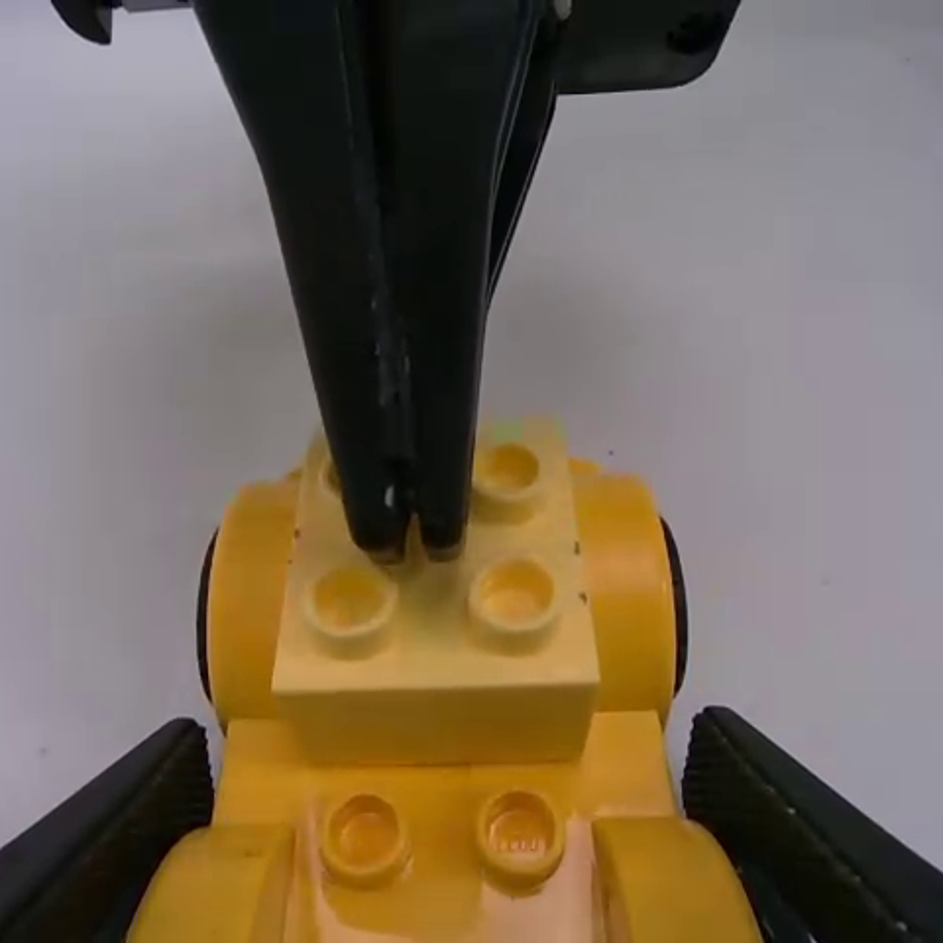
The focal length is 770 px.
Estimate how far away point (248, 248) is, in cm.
19.3
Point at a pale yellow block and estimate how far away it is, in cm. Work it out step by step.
Position in the image: (413, 663)
Endpoints: (285, 603), (583, 588)
Span in the image = √((583 − 285)² + (603 − 588)²) = 298 px
Real span ≈ 2.9 cm
Depth = focal length × real span / span in the image = 770 × 2.9 / 298 = 7.5 cm
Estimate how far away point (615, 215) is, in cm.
20.1
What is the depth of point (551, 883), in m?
0.074
